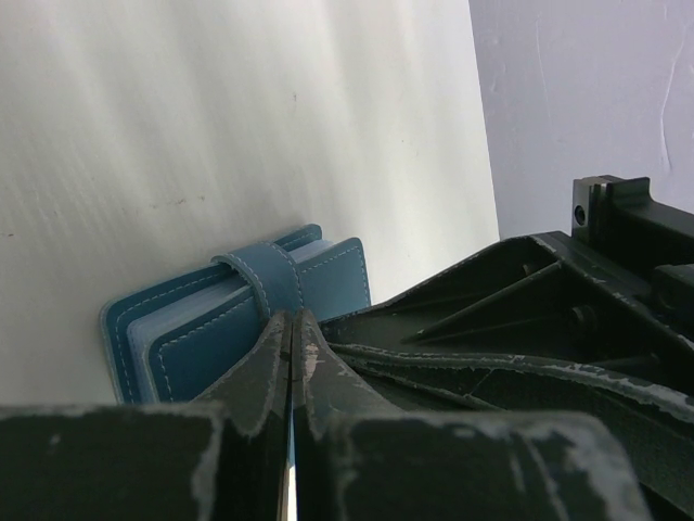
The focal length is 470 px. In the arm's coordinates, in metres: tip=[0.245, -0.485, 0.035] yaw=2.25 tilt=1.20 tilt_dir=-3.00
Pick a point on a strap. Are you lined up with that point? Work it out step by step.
Strap: at (262, 263)
Spot straight below the gripper: (291, 320)
Gap right in the picture ≈ -0.005 m
Gap up in the picture ≈ 0.018 m
Picture right, in the arm's axes = (cos(yaw), sin(yaw)) = (cos(2.25), sin(2.25)) = (-0.628, 0.778)
Picture up, in the arm's axes = (-sin(yaw), cos(yaw)) = (-0.778, -0.628)
Move = gap right × picture right + gap up × picture up = -0.005 × (-0.628, 0.778) + 0.018 × (-0.778, -0.628) = (-0.011, -0.015) m
Target = tip + move = (0.245, -0.485) + (-0.011, -0.015) = (0.234, -0.500) m
Distance to move = √((-0.011)² + (-0.015)²) = 0.019 m
Lined up (within 0.02 m)? 0.019 < 0.02, so yes
